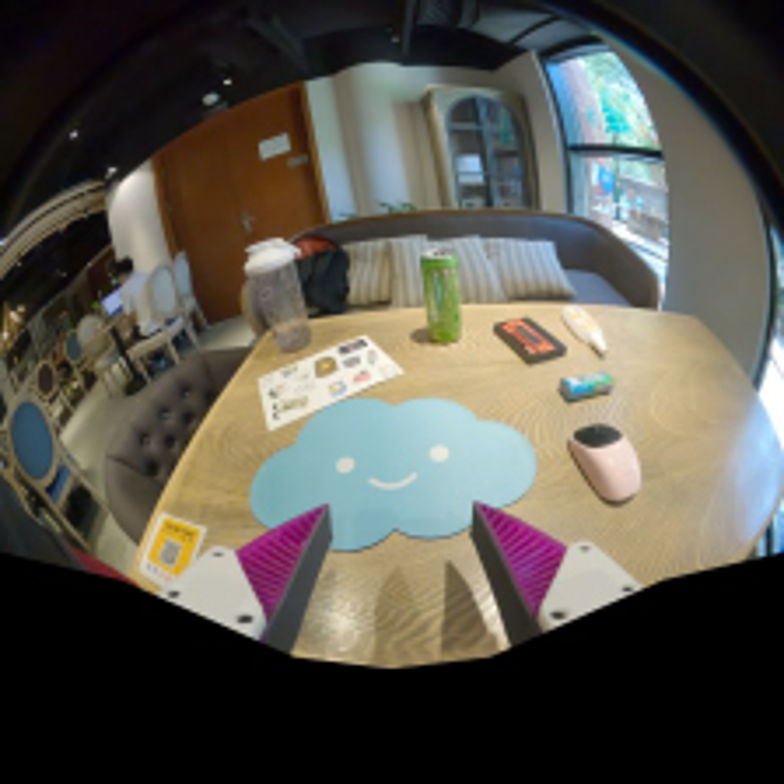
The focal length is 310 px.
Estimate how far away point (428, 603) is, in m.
0.205
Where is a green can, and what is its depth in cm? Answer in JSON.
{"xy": [439, 271], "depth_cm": 43.1}
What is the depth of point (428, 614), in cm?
19.8
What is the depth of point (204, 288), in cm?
288.7
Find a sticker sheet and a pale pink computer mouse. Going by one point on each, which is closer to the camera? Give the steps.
Sticker sheet: at (302, 386), depth ~ 47.3 cm
Pale pink computer mouse: at (607, 456), depth ~ 25.5 cm
Depths: 25.5 < 47.3
Answer: pale pink computer mouse
